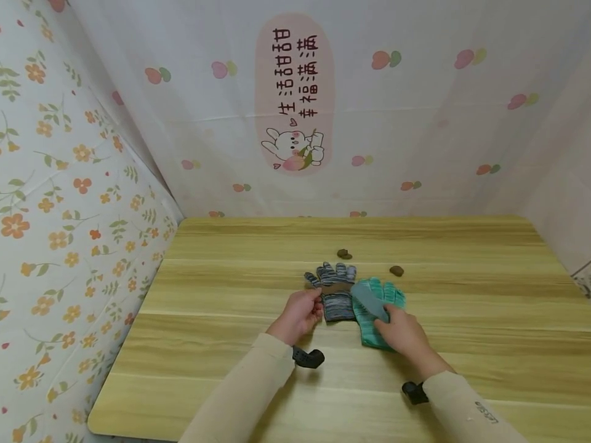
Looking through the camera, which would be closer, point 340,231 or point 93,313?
point 93,313

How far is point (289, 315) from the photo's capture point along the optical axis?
52.6 centimetres

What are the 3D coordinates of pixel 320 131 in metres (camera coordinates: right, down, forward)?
(0.056, -0.224, 0.653)

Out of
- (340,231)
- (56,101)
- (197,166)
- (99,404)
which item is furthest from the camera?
(340,231)

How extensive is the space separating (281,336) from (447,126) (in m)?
0.590

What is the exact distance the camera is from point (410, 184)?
76.7 cm

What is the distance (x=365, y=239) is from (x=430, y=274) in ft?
0.604

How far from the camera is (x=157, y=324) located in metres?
0.643

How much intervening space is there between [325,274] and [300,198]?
246 millimetres

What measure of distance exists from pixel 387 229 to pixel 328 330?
36.2 centimetres

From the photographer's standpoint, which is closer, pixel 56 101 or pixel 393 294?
pixel 56 101

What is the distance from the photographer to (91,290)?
54.8 centimetres

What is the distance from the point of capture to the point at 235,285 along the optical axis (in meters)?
0.713

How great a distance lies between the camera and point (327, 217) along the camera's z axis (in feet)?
2.852

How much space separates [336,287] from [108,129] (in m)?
0.629

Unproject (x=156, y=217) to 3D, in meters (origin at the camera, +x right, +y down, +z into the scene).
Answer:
(-0.368, -0.010, 0.746)

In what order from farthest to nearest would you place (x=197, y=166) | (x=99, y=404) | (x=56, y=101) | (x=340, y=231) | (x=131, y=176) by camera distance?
(x=340, y=231), (x=197, y=166), (x=131, y=176), (x=99, y=404), (x=56, y=101)

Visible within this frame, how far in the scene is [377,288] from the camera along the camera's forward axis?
2.249 ft

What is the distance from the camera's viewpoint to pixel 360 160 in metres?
0.713

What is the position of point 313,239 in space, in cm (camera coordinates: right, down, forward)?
(4.9, 5.6, 81.4)

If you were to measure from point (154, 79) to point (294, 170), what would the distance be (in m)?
0.368

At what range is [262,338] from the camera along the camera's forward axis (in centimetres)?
49.3
